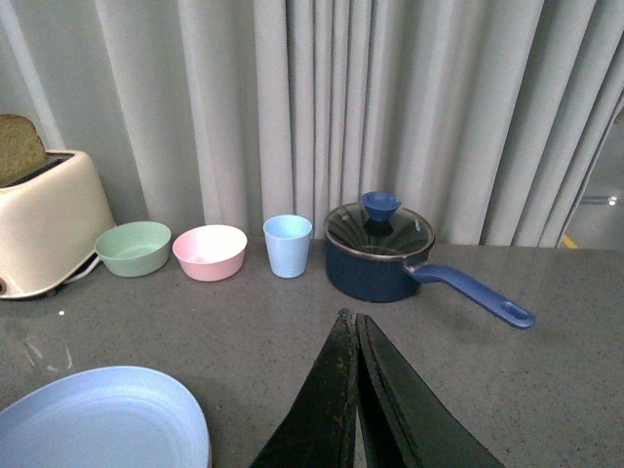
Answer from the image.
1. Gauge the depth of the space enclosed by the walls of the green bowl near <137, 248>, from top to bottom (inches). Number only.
1.3
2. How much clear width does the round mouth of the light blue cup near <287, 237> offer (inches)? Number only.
2.9
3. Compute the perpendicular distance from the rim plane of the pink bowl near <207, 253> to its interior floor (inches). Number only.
1.5
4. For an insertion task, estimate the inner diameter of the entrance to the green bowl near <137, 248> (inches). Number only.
4.3
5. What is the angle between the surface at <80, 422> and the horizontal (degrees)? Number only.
8
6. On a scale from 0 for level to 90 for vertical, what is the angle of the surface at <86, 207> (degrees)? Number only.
86
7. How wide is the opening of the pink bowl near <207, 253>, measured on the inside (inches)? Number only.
4.2
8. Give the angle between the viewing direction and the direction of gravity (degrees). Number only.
60
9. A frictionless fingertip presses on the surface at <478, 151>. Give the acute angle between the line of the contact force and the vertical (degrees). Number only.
88
